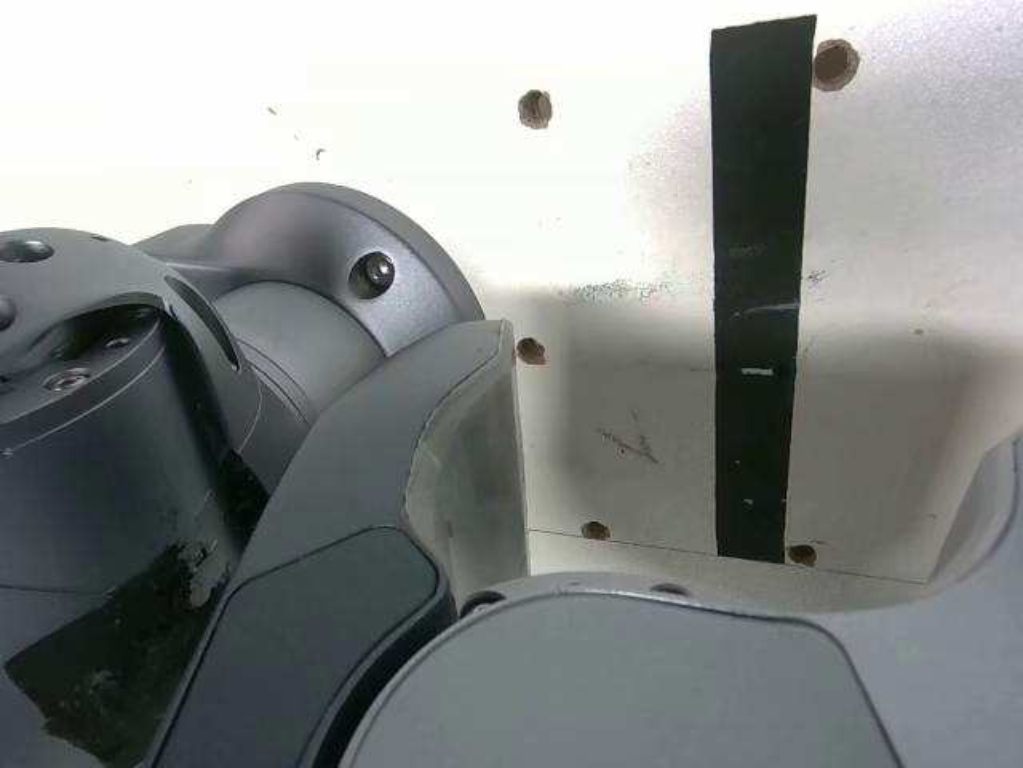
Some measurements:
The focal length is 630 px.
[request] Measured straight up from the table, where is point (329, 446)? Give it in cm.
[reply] Roughly 9.8 centimeters
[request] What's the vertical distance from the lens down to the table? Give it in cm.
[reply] Roughly 15.5 centimeters
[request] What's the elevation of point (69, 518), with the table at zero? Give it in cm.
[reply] Roughly 11.3 centimeters
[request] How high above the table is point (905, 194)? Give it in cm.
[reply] Roughly 0.0 centimeters
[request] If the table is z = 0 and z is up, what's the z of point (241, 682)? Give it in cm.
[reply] Roughly 13.1 centimeters
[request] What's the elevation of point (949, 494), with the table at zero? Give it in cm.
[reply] Roughly 0.0 centimeters
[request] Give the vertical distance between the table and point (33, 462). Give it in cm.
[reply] Roughly 11.3 centimeters
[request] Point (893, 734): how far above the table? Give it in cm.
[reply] Roughly 12.1 centimeters
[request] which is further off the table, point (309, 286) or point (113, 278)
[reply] Point (113, 278)
